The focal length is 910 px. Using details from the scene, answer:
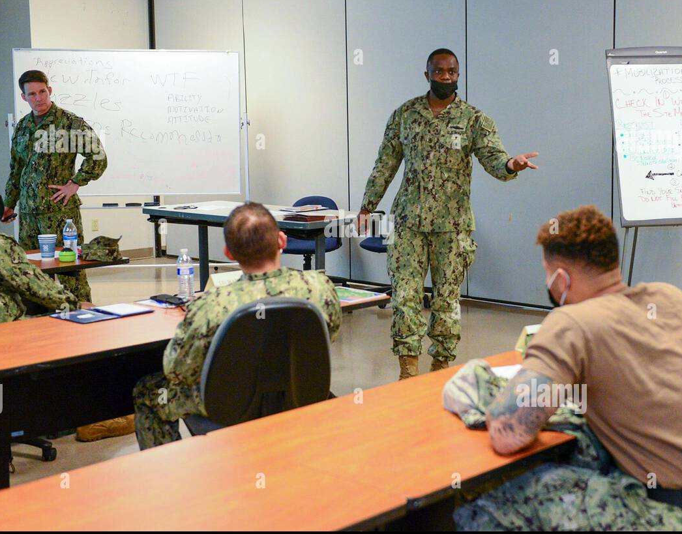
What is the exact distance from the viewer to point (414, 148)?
15.9ft

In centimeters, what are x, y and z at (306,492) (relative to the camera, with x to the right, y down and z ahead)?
(-7, 45, 180)

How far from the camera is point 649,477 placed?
6.45 ft

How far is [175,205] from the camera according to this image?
6.46m

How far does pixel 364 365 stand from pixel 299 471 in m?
3.50

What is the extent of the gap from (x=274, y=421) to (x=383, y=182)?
2858mm

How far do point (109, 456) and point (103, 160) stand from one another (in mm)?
2365

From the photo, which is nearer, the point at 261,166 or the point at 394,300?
the point at 394,300

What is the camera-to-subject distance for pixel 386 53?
732 centimetres

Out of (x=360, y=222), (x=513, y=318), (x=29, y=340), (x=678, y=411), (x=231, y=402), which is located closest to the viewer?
(x=678, y=411)

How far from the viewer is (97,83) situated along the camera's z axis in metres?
7.78

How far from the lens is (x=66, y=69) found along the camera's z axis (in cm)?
767

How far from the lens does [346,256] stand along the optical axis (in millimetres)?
7934

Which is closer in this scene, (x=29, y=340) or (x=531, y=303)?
(x=29, y=340)

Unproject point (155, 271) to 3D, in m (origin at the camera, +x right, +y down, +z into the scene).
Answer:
(-1.76, 0.04, 8.70)

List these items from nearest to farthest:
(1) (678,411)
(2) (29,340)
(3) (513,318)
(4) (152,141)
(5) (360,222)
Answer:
(1) (678,411)
(2) (29,340)
(5) (360,222)
(3) (513,318)
(4) (152,141)

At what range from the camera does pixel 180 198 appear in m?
9.00

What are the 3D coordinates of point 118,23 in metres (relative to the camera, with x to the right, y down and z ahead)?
(-2.16, -2.37, 8.89)

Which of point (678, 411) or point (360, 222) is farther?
point (360, 222)

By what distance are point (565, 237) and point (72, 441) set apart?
289 cm

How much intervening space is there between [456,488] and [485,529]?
0.93ft

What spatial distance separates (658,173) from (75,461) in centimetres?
353

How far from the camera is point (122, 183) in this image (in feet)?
26.1
